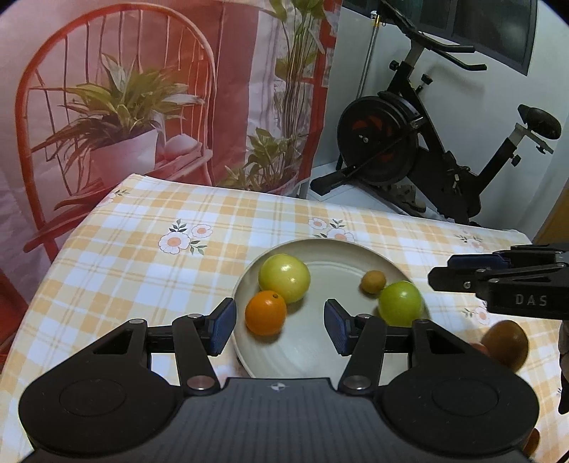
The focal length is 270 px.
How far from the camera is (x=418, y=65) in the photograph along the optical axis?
108.3cm

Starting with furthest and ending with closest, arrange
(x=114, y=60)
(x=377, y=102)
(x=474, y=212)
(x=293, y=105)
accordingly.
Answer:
(x=377, y=102), (x=474, y=212), (x=293, y=105), (x=114, y=60)

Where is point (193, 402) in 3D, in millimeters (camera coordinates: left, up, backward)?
(20, -37, -51)

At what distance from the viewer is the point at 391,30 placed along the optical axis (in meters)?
1.076

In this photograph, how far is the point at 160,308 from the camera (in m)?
0.239

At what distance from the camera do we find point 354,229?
0.370 metres

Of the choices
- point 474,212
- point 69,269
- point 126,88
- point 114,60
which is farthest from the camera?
point 474,212

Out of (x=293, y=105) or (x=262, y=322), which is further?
(x=293, y=105)

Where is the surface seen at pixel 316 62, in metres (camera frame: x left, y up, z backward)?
(-0.120, 0.564, -0.699)

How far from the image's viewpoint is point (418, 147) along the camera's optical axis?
1091mm

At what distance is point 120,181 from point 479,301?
630mm

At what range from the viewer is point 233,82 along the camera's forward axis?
0.526 metres

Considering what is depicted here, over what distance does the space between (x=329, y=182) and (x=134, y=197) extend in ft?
3.860

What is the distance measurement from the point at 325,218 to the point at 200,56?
1.315 ft

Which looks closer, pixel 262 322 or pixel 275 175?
pixel 262 322

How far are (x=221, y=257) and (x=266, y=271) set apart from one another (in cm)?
8.4

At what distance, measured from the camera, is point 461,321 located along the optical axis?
26.0 centimetres

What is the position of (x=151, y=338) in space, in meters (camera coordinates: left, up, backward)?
(0.048, -0.037, -0.088)

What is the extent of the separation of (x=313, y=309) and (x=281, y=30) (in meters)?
0.664

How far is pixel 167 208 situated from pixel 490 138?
1.451 metres

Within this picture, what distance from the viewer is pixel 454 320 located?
0.855ft

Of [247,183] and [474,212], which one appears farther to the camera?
[474,212]

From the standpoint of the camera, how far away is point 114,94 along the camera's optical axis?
1.081 ft
